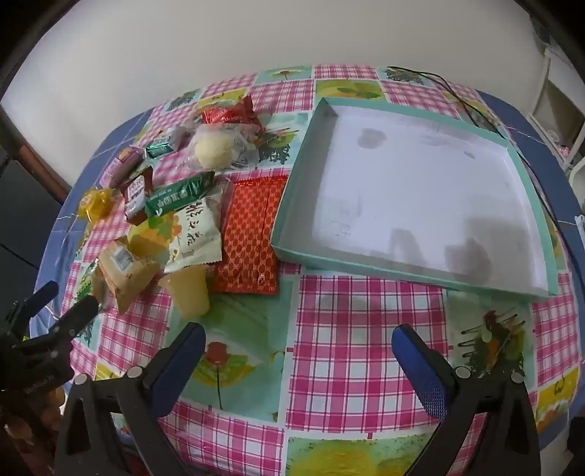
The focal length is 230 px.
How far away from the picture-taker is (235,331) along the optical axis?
6.79 inches

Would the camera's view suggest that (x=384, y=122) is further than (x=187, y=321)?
Yes

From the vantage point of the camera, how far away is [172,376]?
0.232 feet

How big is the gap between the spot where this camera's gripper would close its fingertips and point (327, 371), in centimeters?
5.4

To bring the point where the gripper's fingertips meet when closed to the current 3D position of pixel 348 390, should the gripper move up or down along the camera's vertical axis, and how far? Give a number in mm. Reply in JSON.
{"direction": "down", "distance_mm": 58}

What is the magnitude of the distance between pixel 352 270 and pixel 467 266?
0.11 m

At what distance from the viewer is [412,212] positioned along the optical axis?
191 mm

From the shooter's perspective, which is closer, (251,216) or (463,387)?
(463,387)

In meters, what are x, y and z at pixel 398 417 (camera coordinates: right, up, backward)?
(0.074, -0.116, -0.121)

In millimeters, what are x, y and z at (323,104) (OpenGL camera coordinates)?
(36, 204, -248)

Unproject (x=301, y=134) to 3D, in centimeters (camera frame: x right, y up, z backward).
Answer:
(0.6, 16.0, -26.1)

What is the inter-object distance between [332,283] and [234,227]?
10.2 centimetres

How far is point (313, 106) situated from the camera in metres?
0.28

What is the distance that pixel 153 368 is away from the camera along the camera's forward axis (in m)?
0.07

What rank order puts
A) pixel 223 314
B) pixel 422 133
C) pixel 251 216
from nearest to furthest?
pixel 223 314 → pixel 251 216 → pixel 422 133

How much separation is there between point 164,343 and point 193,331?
118 millimetres

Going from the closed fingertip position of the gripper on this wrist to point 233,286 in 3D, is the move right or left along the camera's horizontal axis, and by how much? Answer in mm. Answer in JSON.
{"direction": "left", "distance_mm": 54}

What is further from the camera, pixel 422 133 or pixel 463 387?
pixel 422 133

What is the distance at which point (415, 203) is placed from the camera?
194mm

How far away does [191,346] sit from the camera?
9.0cm

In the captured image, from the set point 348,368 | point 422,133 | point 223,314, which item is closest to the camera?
point 348,368

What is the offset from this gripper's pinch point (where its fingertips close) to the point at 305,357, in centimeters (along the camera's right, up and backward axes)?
(0.6, -3.7, -2.6)

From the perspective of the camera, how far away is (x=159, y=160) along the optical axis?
0.991 feet

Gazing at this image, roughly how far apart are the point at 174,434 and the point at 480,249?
1.084 ft

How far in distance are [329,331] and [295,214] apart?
0.11 m

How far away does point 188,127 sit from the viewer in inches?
12.64

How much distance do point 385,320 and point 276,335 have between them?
85mm
